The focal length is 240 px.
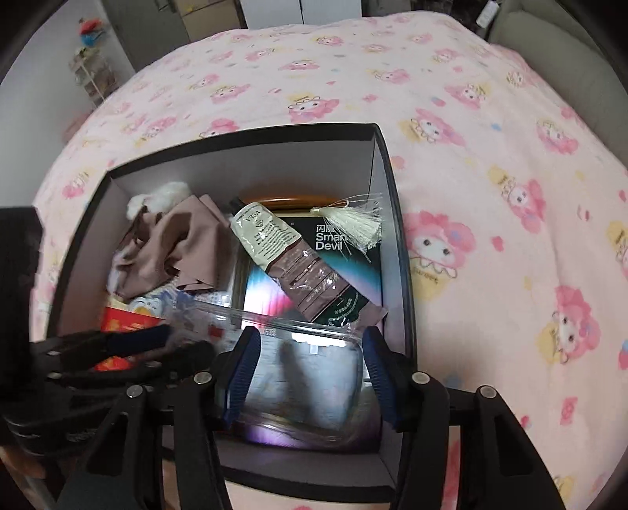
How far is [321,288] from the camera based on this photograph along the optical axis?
0.500 ft

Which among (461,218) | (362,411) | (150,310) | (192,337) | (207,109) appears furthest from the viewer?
(207,109)

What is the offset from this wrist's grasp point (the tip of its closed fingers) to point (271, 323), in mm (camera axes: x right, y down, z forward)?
(-28, 0, 30)

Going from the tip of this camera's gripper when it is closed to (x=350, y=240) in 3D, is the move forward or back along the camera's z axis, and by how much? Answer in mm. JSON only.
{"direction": "forward", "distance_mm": 56}

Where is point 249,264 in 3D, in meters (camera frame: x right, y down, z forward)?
(-0.048, -0.003, 0.186)

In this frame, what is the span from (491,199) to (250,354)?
0.915 feet

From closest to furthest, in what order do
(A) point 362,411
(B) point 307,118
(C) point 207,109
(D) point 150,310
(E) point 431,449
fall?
(E) point 431,449, (A) point 362,411, (D) point 150,310, (B) point 307,118, (C) point 207,109

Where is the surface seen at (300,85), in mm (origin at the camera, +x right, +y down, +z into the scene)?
(-20, -329, 343)

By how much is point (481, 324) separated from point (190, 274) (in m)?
0.245

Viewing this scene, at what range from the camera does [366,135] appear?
165mm

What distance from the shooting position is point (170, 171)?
193mm

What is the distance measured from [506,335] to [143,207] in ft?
1.176

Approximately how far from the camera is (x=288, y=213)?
22.0cm

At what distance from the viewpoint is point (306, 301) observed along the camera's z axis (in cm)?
15.3

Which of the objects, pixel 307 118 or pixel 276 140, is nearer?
pixel 276 140

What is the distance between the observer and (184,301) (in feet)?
0.597

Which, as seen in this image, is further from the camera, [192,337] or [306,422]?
[192,337]

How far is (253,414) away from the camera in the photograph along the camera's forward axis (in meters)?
0.138

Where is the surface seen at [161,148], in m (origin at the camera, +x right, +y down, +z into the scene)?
(-0.258, -0.208, 0.320)

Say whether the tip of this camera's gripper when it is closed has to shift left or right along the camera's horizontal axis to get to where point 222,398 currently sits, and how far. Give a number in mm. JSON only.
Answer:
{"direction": "left", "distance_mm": 30}

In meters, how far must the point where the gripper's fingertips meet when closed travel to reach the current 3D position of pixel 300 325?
0.027

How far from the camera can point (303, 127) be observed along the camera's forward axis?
0.535 ft

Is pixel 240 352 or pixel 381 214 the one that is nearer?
pixel 240 352

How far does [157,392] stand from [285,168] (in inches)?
7.43

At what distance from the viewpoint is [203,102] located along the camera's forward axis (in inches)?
14.30

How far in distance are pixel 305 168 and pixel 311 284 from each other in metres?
0.105

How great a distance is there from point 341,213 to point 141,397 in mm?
177
